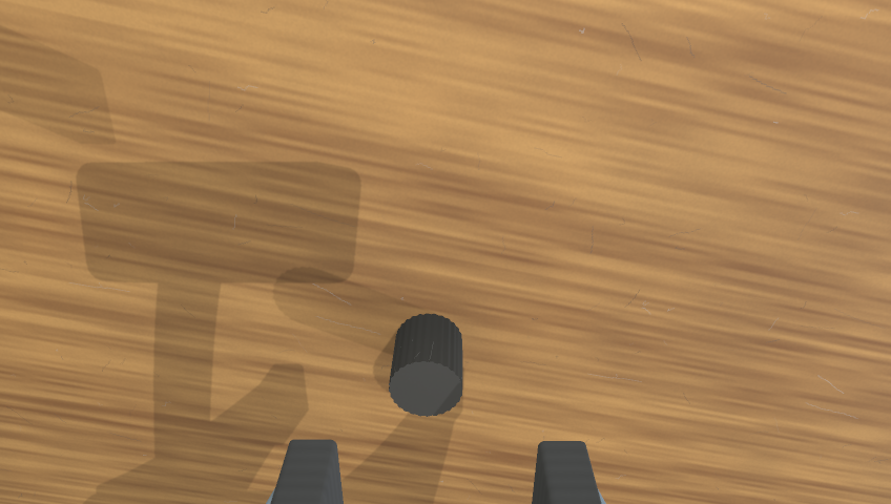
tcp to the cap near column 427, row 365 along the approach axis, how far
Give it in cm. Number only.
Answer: 4.7
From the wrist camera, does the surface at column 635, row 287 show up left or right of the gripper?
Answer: right
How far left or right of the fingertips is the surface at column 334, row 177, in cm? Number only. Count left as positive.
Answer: 2.9
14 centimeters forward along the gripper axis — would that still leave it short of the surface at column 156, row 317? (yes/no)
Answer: No.
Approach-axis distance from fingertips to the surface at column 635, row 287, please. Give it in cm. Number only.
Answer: 6.8
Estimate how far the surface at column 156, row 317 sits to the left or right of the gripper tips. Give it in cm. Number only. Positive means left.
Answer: 9.0
